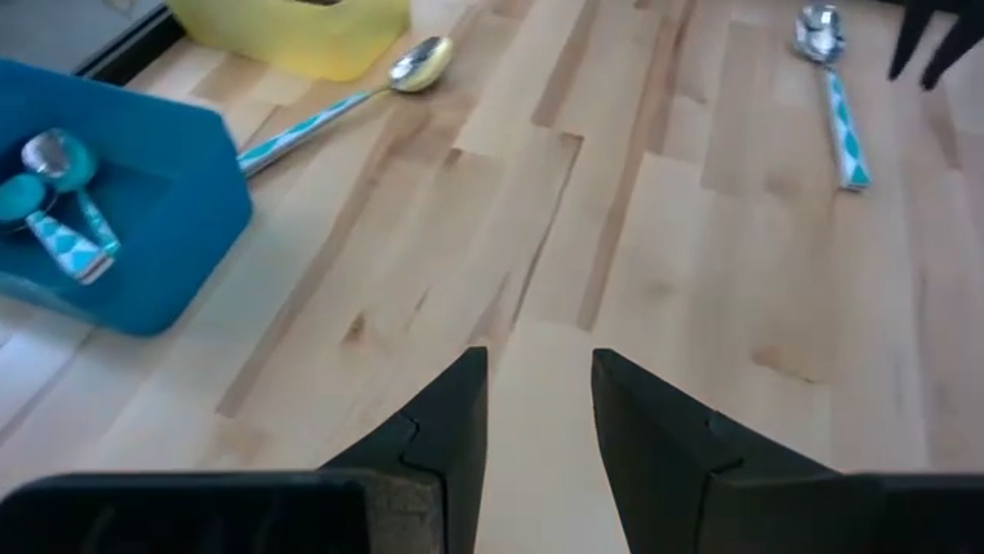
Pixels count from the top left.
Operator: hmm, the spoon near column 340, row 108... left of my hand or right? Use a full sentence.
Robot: Aligning the TCP with the spoon near column 340, row 108 requires a shift to the left.
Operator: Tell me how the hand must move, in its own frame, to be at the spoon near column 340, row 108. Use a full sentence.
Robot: Using the gripper's own axes, the move from the fingertips to the spoon near column 340, row 108 is 12.6 cm left, 5.0 cm up and 28.8 cm forward.
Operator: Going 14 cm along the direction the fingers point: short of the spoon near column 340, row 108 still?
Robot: Yes
